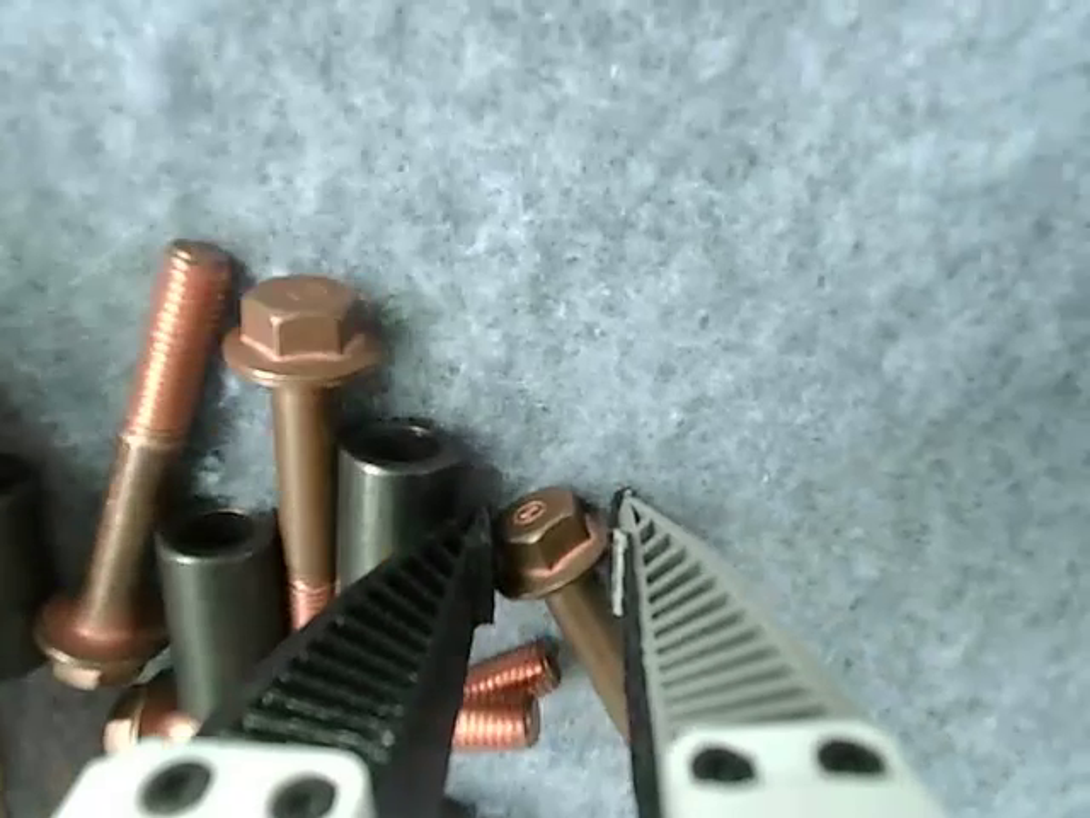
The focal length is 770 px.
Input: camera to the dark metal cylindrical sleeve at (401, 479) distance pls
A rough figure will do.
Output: 0.11 metres
